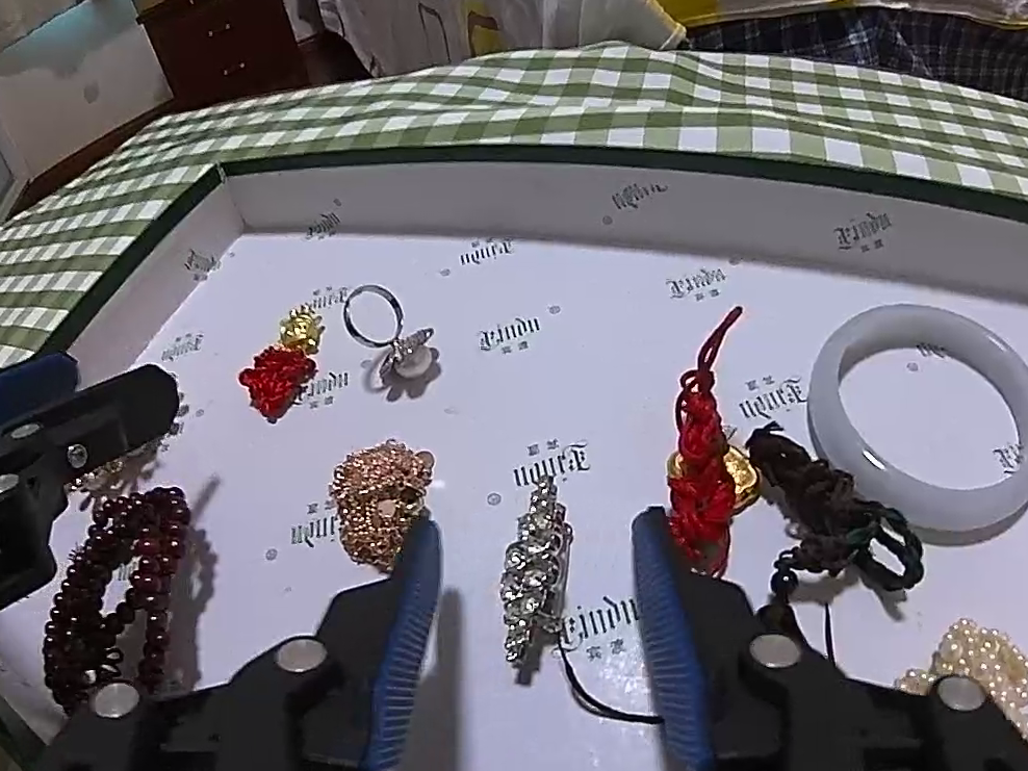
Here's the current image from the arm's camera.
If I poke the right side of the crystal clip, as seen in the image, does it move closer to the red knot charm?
No

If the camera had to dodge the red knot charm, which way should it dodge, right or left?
Left

